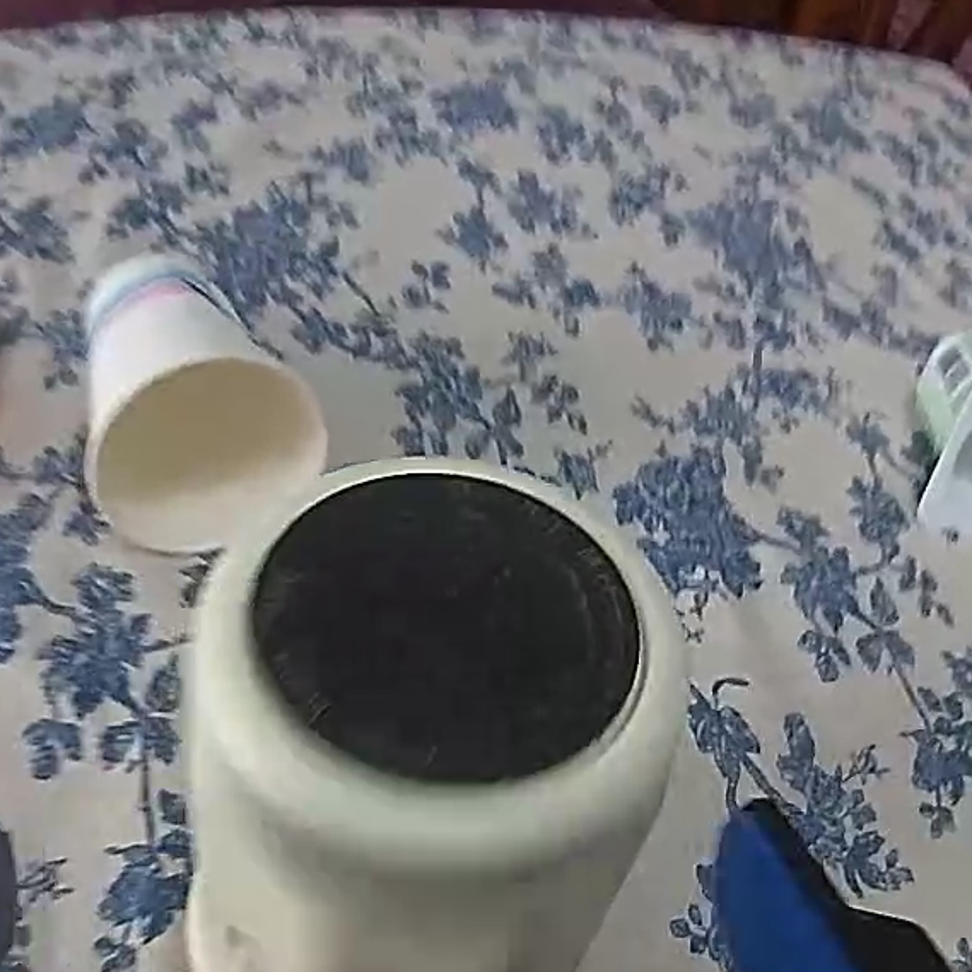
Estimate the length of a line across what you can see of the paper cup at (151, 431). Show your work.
Actual size ≈ 6.4 cm
Endpoints: (89, 491), (250, 338)
Size in the image = √((250 − 89)² + (491 − 338)²) = 222 px
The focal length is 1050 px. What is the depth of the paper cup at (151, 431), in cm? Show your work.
Depth = focal length × actual size / size in the image = 1050 × 6.4 / 222 = 30.3 cm
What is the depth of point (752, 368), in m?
0.40
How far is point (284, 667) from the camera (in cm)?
13.6
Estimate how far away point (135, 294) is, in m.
0.32
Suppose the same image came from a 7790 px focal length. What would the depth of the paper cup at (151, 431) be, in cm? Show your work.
Depth = focal length × actual size / size in the image = 7790 × 6.4 / 222 = 224.6 cm
